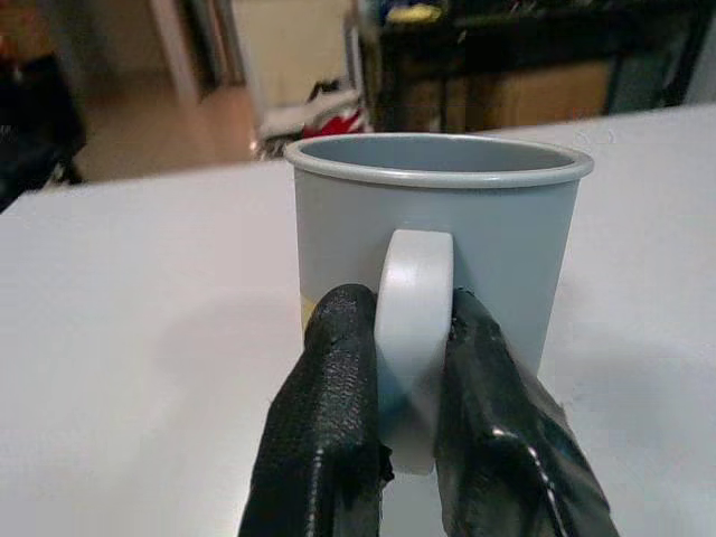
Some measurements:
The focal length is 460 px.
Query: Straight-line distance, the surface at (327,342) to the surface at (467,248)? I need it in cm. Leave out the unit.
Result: 4.8
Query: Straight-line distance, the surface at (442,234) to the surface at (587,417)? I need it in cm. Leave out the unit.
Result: 18.5
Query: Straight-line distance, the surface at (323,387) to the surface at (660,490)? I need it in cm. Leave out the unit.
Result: 20.9
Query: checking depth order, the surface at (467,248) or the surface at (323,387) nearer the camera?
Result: surface at (323,387)
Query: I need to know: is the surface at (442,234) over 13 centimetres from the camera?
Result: no
